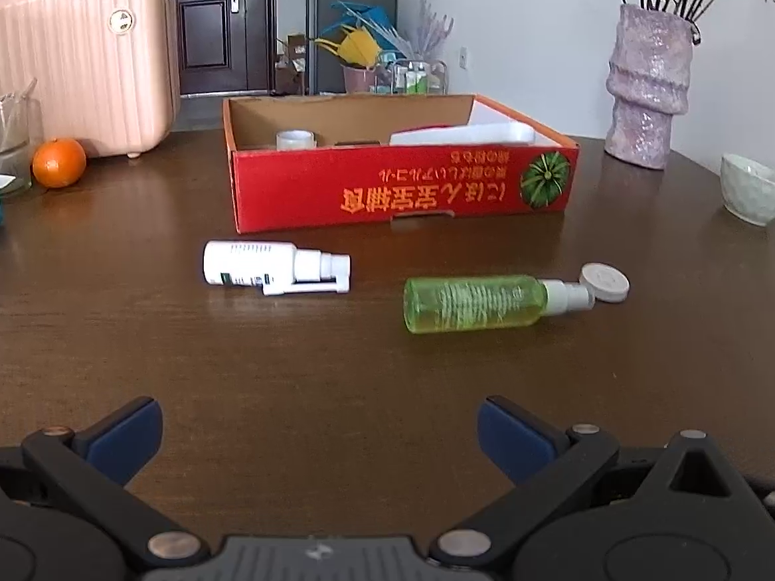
[request] Estimate the width of the white spray bottle at x=275, y=267: is it below 0.02 metres?
[reply] No
[request] To get to the red box at x=401, y=195, does the green spray bottle at x=497, y=301 need to travel up or down in the frame?
[reply] up
[request] Which horizontal direction in the frame leads the green spray bottle at x=497, y=301 to the white spray bottle at x=275, y=267?
[reply] left
[request] If the red box at x=401, y=195 stays put, which way does the white spray bottle at x=275, y=267 go to reach it, right or left?
[reply] right
